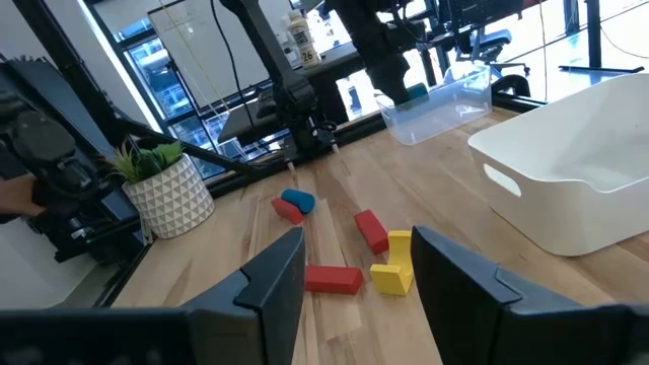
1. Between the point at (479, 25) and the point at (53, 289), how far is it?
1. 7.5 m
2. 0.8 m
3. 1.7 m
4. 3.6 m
4. 3.6 m
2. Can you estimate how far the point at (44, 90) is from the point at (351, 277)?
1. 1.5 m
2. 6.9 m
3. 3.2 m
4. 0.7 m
3. 3.2 m
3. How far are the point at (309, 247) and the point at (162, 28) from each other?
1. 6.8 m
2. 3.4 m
2. 3.4 m
